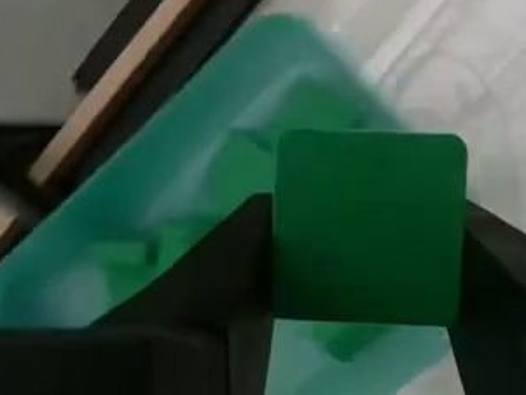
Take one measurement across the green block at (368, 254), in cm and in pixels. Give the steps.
True size ≈ 2.7 cm
Edges: (367, 324), (372, 132)
Apparent size = √((372 - 367)² + (324 - 132)²) = 192 px
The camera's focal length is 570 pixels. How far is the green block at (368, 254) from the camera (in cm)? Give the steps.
Depth = focal length · true size / apparent size = 570 · 2.7 / 192 = 8.0 cm
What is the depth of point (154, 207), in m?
0.262
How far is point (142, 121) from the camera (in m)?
0.264
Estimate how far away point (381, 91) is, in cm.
25.3
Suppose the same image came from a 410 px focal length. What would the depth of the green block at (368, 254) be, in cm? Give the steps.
Depth = focal length · true size / apparent size = 410 · 2.7 / 192 = 5.8 cm
